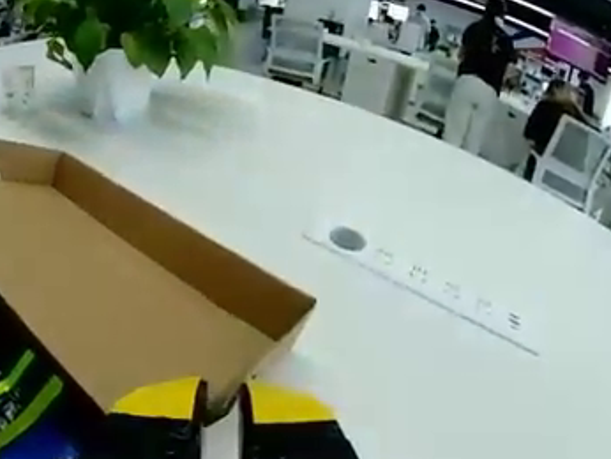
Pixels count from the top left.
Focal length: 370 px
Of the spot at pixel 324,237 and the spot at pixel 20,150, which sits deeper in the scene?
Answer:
The spot at pixel 324,237
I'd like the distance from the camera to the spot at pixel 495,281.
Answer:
41 cm
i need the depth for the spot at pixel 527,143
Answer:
246 cm
